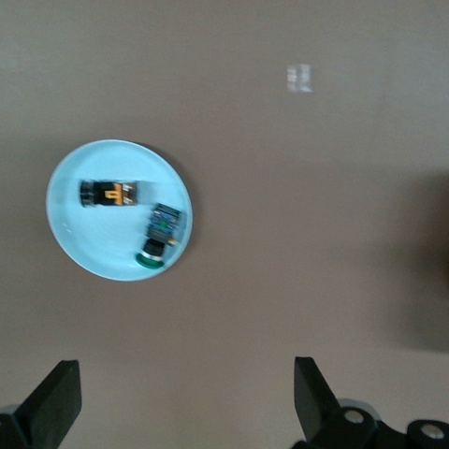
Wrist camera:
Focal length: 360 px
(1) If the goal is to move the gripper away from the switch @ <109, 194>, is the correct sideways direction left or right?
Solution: Right
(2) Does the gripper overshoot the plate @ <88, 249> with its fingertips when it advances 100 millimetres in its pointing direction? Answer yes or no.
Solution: No
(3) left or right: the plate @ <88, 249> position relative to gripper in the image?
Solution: Left
